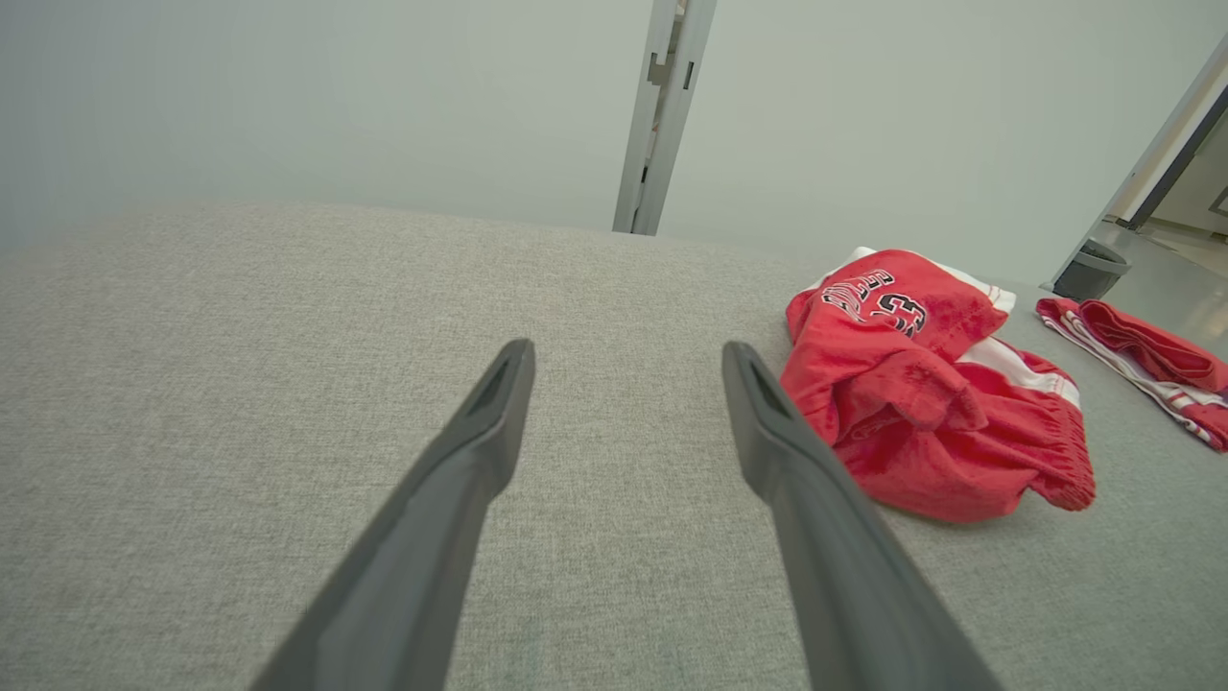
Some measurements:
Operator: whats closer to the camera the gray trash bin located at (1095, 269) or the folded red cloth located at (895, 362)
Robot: folded red cloth
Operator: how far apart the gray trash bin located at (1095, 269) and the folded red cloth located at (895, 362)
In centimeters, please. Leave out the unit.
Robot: 131.0
